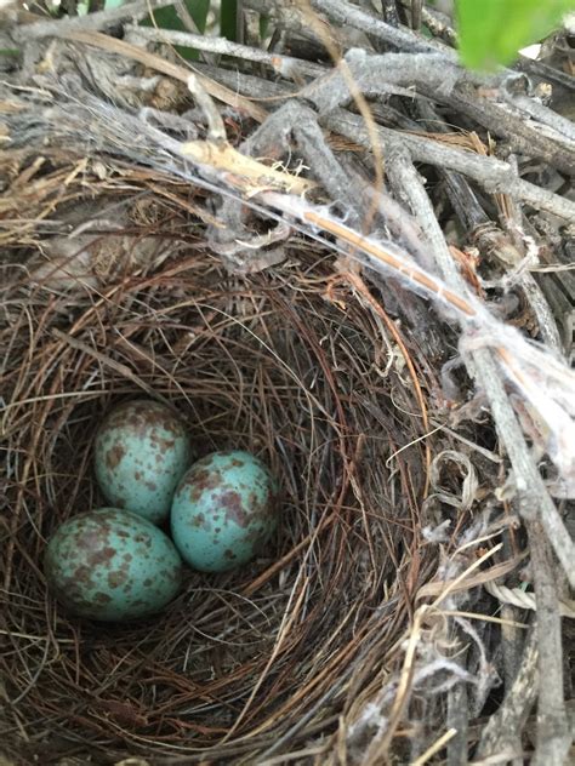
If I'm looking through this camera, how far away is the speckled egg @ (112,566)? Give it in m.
0.214 meters

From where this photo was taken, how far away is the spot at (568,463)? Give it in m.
0.172 meters

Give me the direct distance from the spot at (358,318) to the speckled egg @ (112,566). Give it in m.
0.066 meters

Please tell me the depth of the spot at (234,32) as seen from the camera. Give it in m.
0.212 meters

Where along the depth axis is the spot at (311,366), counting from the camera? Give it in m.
0.234 meters

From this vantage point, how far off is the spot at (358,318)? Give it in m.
0.213 meters

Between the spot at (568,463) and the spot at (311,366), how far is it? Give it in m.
0.075 meters

